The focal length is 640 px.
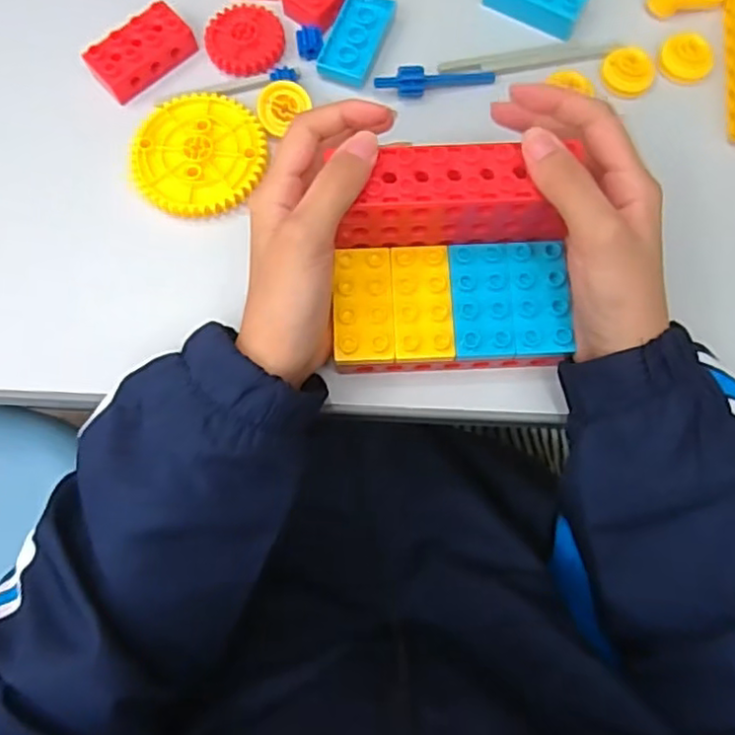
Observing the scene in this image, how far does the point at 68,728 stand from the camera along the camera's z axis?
28.5 cm

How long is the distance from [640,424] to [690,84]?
0.247 m

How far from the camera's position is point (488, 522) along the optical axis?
44.4 centimetres

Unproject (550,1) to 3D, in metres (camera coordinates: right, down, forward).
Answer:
(0.116, -0.232, 0.394)

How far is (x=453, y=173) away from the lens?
1.006 ft

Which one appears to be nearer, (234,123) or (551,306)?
(551,306)

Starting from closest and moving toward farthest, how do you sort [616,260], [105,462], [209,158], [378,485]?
[616,260]
[105,462]
[209,158]
[378,485]

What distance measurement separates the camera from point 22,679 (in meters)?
0.290

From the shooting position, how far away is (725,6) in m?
0.406

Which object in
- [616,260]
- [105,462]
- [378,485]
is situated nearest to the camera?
[616,260]

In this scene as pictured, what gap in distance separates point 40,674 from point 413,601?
0.734 feet

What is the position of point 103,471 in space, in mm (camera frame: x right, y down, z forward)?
(-129, 50, 317)

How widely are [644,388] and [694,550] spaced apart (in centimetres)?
7.9

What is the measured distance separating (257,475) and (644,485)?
182 mm

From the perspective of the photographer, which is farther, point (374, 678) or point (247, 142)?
point (247, 142)

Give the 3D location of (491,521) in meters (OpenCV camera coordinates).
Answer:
(0.087, 0.106, 0.444)

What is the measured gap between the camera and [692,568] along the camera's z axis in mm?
298

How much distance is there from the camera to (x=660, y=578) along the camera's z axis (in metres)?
0.305

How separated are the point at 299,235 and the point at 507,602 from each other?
0.886ft

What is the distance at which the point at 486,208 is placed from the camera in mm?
310

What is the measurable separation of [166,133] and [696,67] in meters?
0.334

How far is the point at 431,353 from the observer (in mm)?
332

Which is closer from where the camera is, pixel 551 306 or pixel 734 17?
pixel 551 306
